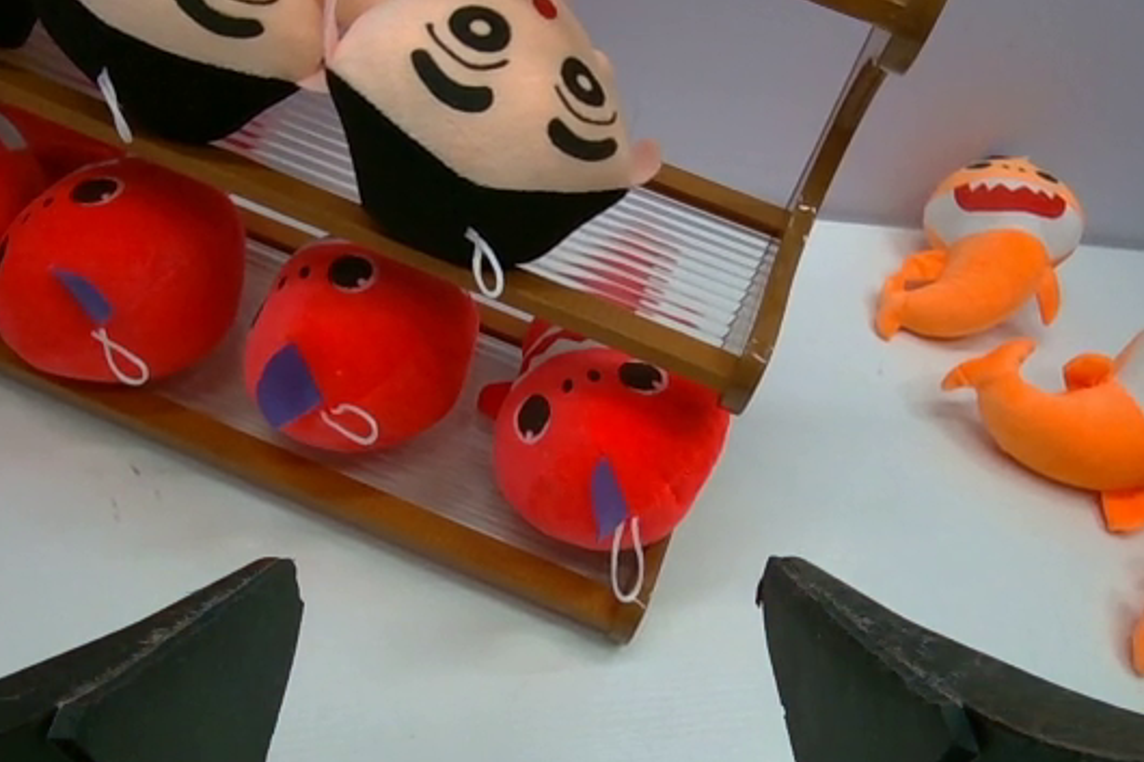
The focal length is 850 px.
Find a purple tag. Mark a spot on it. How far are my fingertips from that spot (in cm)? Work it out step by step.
Where the fingertips would meet: at (529, 570), depth ≈ 14.9 cm
Purple tag: at (607, 497), depth ≈ 36.5 cm
Forward = object depth - fingertip depth = 36.5 - 14.9 = 21.6 cm
Right of the fingertips ≈ 2.5 cm
Down from the fingertips ≈ -0.8 cm
Total distance = √(forward² + right² + down²) = √(21.6² + 2.5² + (-0.8)²) = 21.8 cm
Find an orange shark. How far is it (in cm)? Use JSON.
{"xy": [1000, 223], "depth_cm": 66.1}
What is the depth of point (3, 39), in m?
0.372
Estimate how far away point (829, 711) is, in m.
0.114
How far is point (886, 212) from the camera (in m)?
0.768
